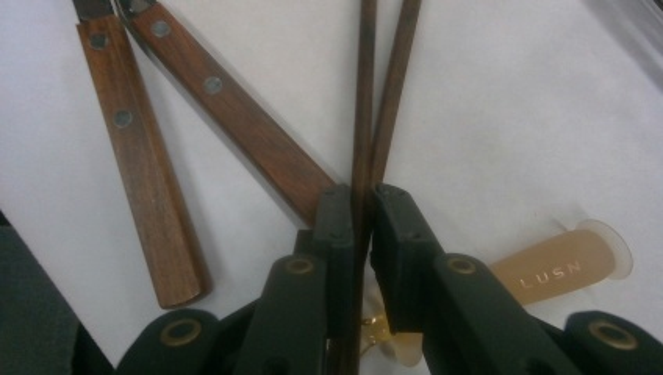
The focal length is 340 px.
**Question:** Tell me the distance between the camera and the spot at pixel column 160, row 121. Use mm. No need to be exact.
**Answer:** about 118 millimeters

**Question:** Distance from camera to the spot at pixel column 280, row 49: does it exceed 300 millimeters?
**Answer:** no

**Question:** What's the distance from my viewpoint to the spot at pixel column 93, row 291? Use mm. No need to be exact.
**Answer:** about 108 millimeters

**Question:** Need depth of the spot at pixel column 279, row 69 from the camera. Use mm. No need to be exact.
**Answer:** about 125 millimeters

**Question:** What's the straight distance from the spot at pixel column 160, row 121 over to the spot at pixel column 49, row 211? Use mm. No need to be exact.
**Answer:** about 46 millimeters

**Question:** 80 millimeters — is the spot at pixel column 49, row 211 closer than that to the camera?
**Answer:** no

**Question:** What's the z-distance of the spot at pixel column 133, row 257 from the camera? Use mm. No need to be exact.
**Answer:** about 111 millimeters

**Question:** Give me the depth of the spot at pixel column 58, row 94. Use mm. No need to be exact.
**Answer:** about 117 millimeters

